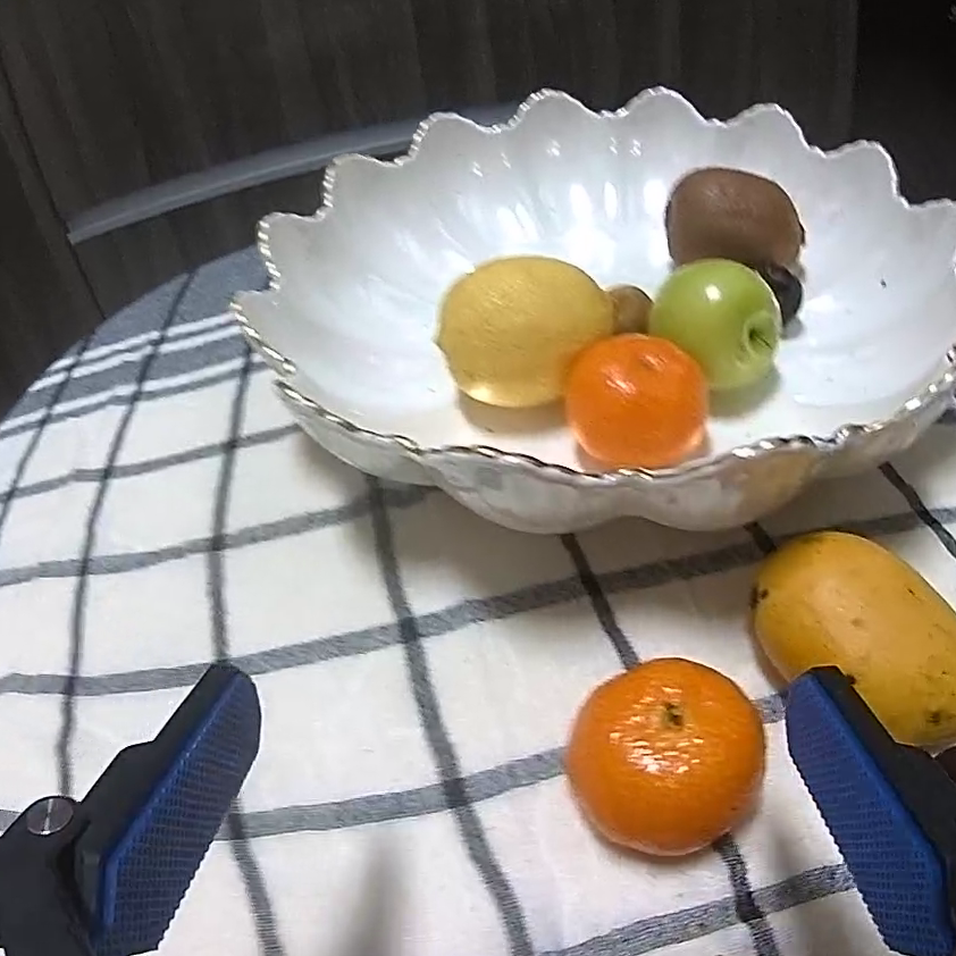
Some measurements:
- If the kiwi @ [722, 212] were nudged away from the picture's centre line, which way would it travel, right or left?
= right
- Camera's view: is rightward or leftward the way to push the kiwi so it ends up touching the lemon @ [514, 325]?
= leftward
